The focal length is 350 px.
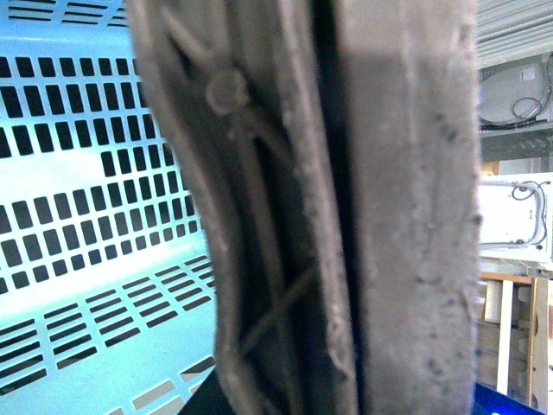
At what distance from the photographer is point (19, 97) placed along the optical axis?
229mm

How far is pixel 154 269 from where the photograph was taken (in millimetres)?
321

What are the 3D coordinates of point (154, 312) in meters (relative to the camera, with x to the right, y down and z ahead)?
(-0.096, 0.079, 0.269)

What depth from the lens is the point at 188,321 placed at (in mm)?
260

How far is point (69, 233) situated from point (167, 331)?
0.366 ft

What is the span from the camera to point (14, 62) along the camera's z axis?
0.222 m

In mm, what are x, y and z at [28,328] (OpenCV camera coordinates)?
(-184, 87, 254)

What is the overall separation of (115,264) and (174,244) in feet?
0.183

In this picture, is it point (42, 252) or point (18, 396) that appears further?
point (42, 252)

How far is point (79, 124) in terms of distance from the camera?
0.257m

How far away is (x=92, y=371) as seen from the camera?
219mm

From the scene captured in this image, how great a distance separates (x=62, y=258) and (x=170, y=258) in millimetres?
90

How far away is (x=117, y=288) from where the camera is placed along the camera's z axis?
0.297m

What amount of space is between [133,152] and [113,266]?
0.330 feet

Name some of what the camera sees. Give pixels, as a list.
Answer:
- handle (406, 217)

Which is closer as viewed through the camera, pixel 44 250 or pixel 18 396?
pixel 18 396

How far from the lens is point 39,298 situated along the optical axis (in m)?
0.267
